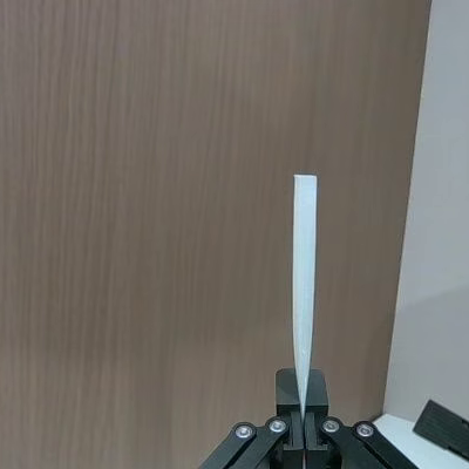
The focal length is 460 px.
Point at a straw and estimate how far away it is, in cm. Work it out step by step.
Location: (305, 294)
Opposite edges: (300, 409), (305, 175)
Apparent span = √((305 − 300)² + (409 − 175)²) = 234 px
Real span ≈ 8.3 cm
Depth = focal length × real span / apparent span = 460 × 8.3 / 234 = 16.3 cm
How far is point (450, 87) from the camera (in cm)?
70.7
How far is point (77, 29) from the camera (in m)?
0.29
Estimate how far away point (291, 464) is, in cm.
15.3
